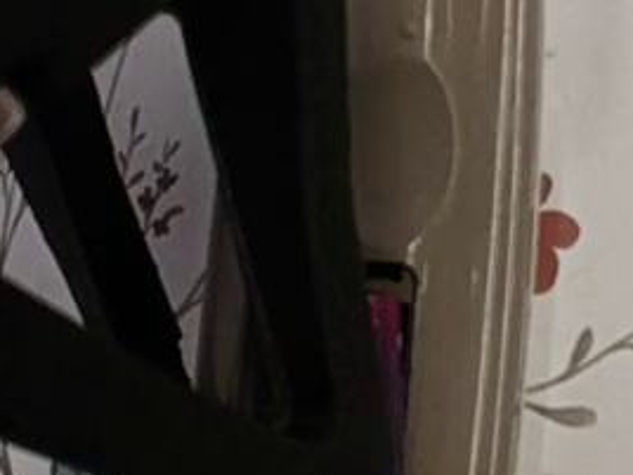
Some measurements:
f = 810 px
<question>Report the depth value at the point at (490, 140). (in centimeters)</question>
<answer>10.3 cm</answer>
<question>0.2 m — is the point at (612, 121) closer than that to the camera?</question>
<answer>yes</answer>
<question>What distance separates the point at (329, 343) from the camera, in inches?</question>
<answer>3.2 in</answer>
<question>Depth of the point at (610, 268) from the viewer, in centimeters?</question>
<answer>11.5 cm</answer>
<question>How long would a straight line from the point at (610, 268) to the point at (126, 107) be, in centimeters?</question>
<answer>9.4 cm</answer>
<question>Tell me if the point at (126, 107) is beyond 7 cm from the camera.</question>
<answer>yes</answer>
